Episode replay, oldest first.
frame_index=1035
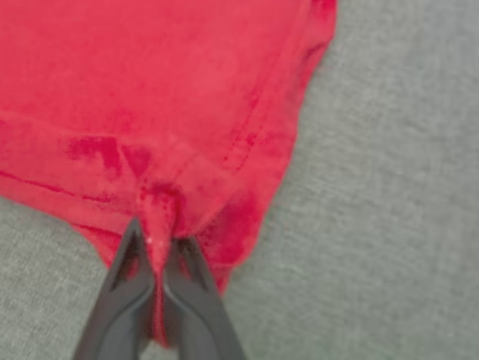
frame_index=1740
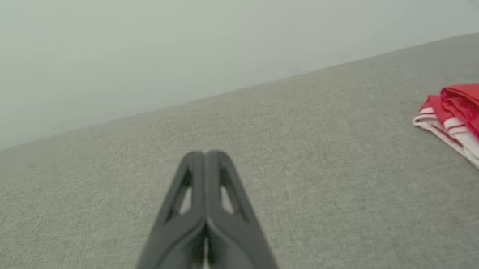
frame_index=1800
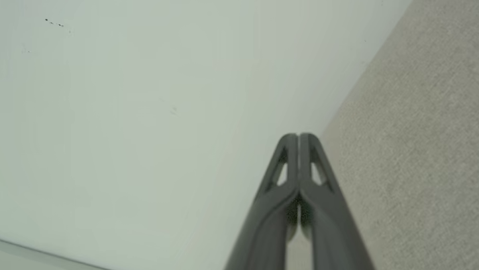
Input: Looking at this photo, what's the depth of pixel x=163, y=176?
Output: 864 mm
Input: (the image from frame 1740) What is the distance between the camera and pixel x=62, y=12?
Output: 603 mm
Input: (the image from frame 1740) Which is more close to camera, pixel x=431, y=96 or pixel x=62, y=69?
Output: pixel x=431, y=96
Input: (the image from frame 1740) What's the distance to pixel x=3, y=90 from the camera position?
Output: 662 mm
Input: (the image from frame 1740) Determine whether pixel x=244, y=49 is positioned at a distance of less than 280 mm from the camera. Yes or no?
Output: no
